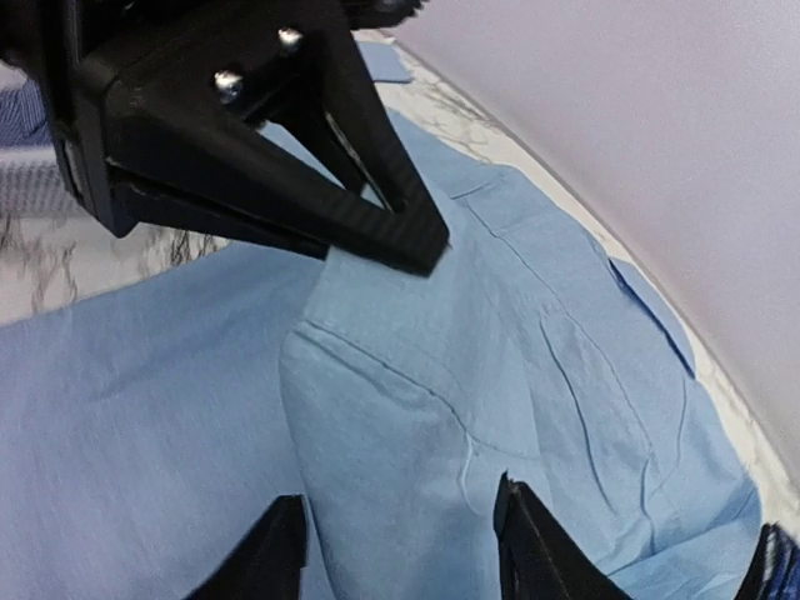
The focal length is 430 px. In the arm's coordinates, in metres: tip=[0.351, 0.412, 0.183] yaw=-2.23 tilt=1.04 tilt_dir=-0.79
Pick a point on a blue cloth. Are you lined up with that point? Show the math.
Blue cloth: pixel (95, 455)
Spot straight below the gripper: (394, 514)
Gap right in the image ≈ -0.157 m
Gap up in the image ≈ 0.028 m
Image right, in the arm's axes = (cos(yaw), sin(yaw)) = (cos(-2.23), sin(-2.23)) = (-0.612, -0.790)
Image up, in the arm's axes = (-sin(yaw), cos(yaw)) = (0.790, -0.612)
Move = gap right * image right + gap up * image up = -0.157 * (-0.612, -0.790) + 0.028 * (0.790, -0.612) = (0.118, 0.107) m
Goal = tip + move = (0.351, 0.412) + (0.118, 0.107) = (0.469, 0.519) m
Length of the move = sqrt(0.118^2 + 0.107^2) = 0.159 m
Lined up (within 0.02 m)? 0.159 >= 0.02, so no
